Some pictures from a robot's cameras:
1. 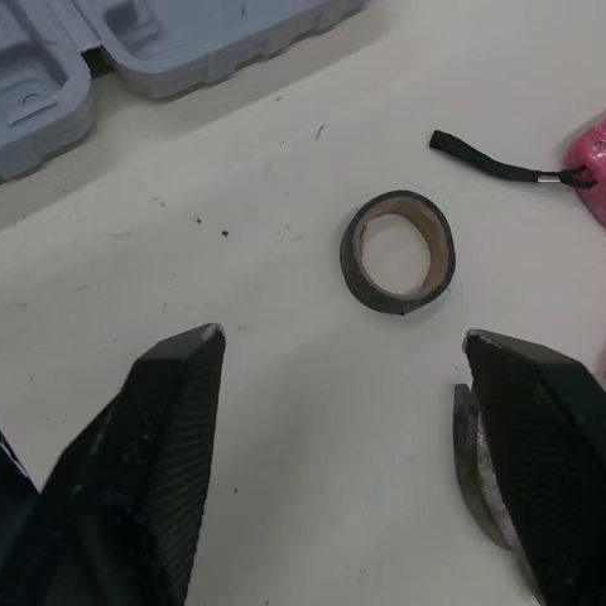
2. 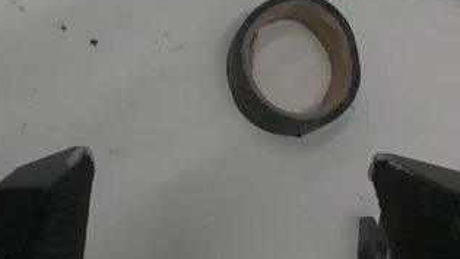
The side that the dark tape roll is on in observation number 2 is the right.
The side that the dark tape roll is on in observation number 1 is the right.
